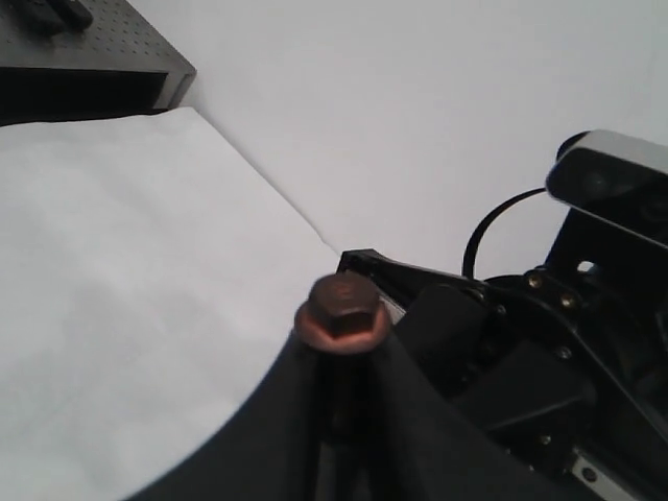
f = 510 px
Question: Based on this photo, what's the distance between the spot at (42, 289) and the copper-coloured hex flange bolt located at (343, 311)?
Answer: Straight line: 0.429 meters.

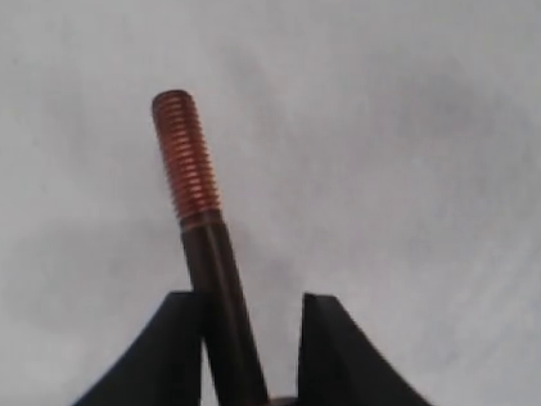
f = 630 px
Question: Based on this photo, what's the distance between the copper bolt located at (197, 185) and the spot at (441, 242)?
Answer: Straight line: 0.072 meters.

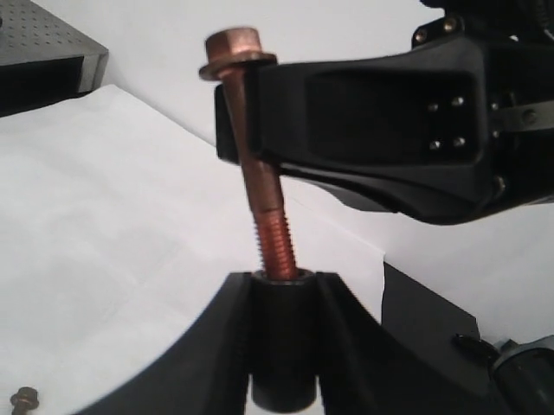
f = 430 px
Question: Based on this photo, what's the distance between the black sleeve located at (282, 346) and the spot at (250, 106)?
Answer: Straight line: 0.058 meters.

